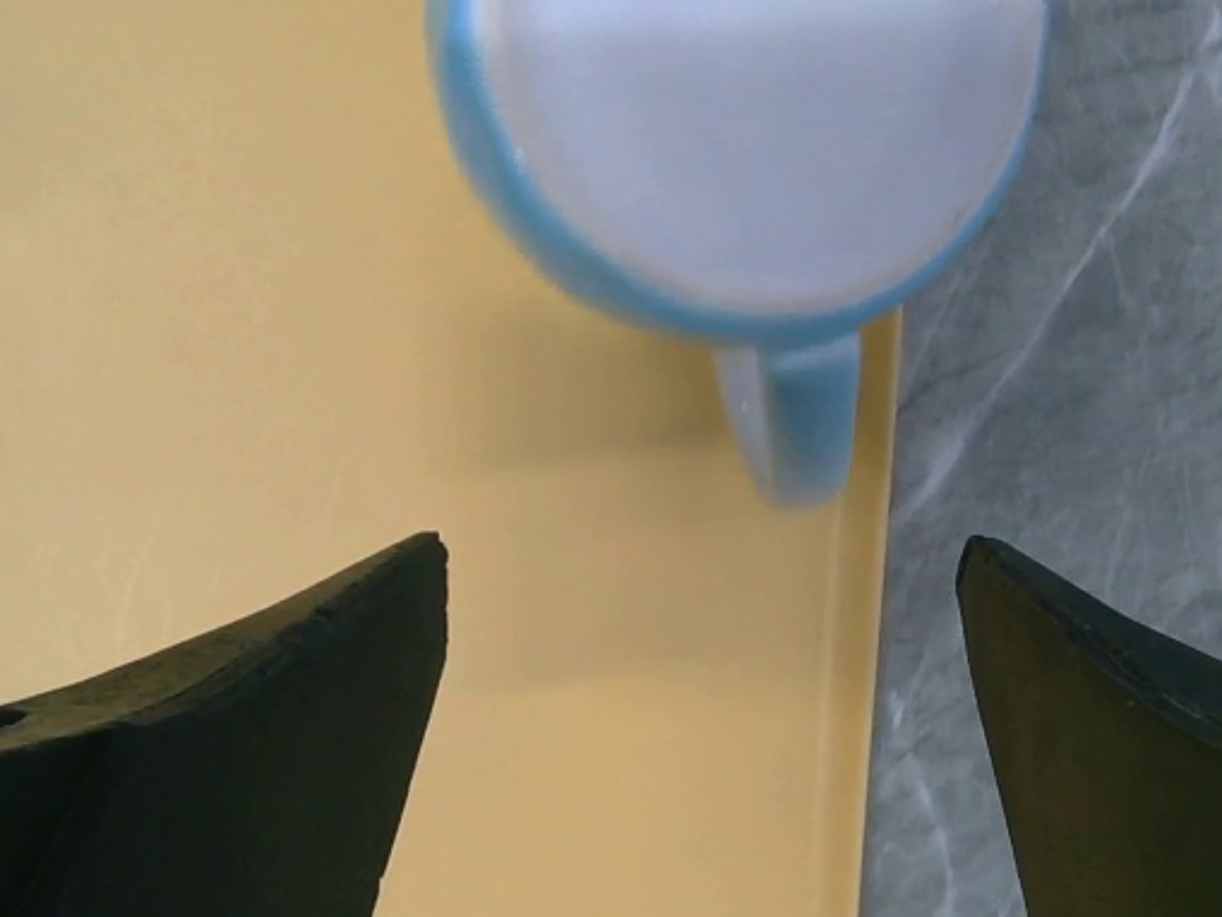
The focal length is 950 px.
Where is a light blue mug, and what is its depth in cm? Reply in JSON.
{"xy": [735, 92], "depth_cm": 11.3}
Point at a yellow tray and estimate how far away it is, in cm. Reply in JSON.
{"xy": [250, 344], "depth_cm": 19.1}
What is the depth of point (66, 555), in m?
0.192
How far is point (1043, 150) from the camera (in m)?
0.223
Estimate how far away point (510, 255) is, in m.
0.199
